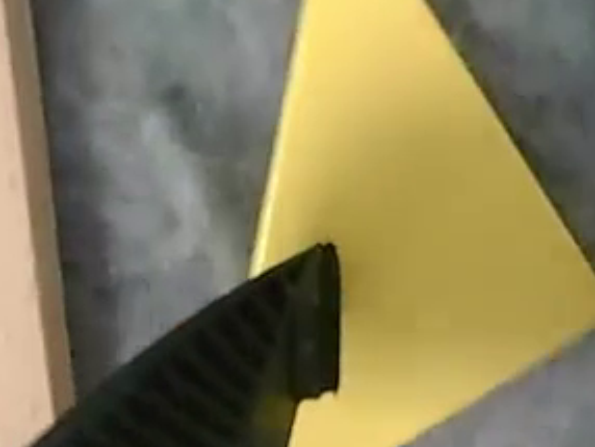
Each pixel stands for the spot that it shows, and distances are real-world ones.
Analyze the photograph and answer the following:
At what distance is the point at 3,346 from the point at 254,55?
5.1cm

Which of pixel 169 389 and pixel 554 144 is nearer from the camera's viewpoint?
pixel 169 389

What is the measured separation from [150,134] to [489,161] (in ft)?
0.152

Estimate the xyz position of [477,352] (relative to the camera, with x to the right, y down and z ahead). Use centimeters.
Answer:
(2.4, 1.7, 12.9)

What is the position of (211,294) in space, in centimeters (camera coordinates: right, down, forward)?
(-1.2, 1.0, 13.8)

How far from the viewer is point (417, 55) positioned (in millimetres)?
120

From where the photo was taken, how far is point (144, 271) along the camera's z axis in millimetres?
138

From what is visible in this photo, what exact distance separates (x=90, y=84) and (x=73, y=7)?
0.011m

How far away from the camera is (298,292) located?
114mm

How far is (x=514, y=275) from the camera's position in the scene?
0.413 ft

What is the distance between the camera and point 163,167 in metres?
0.132

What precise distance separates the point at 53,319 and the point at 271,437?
42mm

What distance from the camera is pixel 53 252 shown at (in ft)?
0.436

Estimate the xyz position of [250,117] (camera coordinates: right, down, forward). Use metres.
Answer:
(-0.006, -0.014, 0.129)

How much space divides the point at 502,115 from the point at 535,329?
0.096 ft

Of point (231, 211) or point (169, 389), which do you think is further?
point (231, 211)

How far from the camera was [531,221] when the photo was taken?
4.91 inches

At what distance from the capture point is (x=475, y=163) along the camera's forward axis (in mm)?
124

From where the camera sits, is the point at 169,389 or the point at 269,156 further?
the point at 269,156

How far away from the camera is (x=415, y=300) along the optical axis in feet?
0.420
